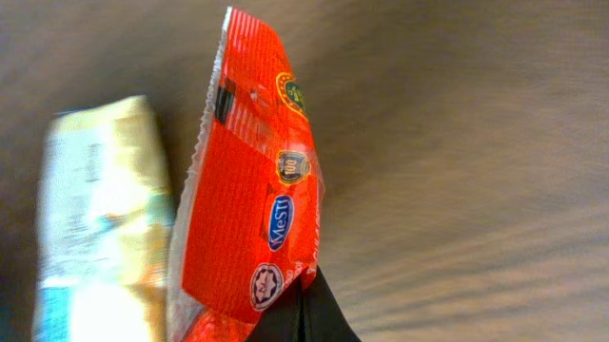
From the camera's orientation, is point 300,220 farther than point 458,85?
No

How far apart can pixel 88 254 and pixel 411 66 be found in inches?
9.69

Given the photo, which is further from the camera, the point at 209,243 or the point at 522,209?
the point at 522,209

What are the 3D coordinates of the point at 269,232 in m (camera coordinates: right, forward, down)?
(-0.010, 0.083, 0.016)

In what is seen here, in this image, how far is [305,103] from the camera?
0.194 meters

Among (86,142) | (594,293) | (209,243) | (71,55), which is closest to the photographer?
(209,243)

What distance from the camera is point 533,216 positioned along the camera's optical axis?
14.7 cm

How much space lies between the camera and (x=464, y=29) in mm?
160

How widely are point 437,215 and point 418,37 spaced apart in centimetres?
9.8

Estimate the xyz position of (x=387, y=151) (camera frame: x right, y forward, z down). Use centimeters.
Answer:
(4.6, 17.4, -1.1)

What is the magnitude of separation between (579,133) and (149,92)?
277 mm

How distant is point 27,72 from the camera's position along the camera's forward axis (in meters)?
0.316

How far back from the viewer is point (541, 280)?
145 millimetres

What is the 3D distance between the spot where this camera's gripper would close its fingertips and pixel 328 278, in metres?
0.097

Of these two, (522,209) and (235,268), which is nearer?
(235,268)

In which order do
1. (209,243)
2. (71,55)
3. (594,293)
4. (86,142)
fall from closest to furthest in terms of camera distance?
(209,243)
(594,293)
(86,142)
(71,55)

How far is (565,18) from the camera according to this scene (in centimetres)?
14.4

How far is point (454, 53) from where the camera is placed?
162 millimetres

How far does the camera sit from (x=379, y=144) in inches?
6.93

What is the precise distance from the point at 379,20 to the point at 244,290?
16.5 cm

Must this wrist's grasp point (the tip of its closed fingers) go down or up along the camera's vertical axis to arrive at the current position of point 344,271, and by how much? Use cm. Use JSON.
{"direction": "down", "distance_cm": 2.5}

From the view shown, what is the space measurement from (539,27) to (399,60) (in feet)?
0.216

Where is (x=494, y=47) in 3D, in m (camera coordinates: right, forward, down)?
(0.096, 0.155, -0.063)

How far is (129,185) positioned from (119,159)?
0.069 ft

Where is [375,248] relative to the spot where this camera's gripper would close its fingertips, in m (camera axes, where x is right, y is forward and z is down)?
(0.040, 0.080, 0.010)

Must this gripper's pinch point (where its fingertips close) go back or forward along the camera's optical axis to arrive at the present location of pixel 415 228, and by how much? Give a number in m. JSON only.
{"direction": "forward", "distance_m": 0.072}

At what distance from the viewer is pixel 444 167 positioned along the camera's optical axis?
0.533 feet
